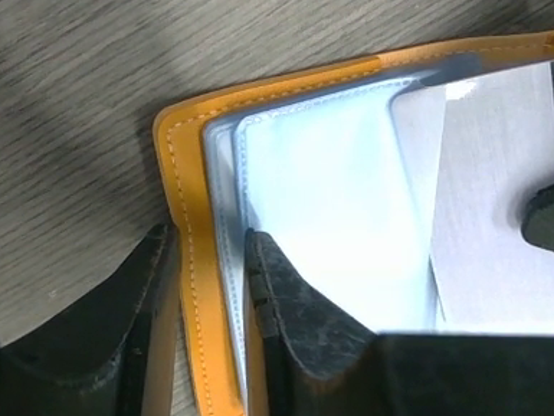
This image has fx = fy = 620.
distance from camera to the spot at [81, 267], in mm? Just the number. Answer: 148
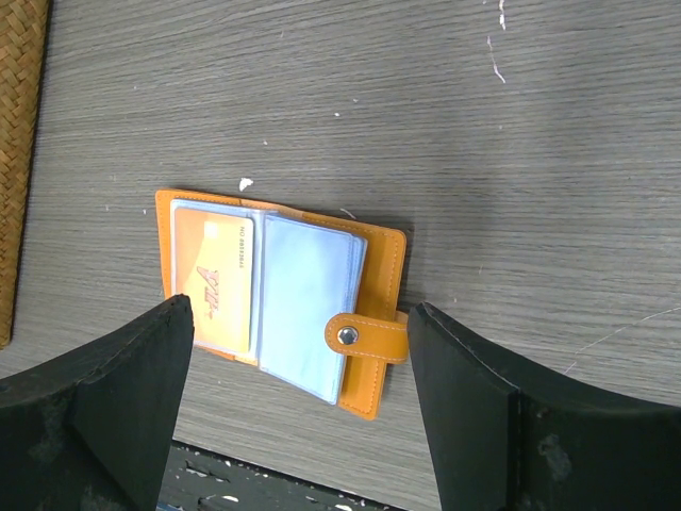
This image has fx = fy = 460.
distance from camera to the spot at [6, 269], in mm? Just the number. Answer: 338
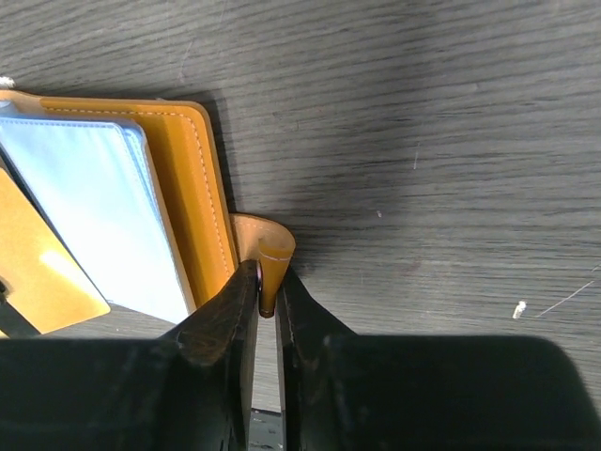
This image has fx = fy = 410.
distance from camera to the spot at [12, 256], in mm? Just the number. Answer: 153
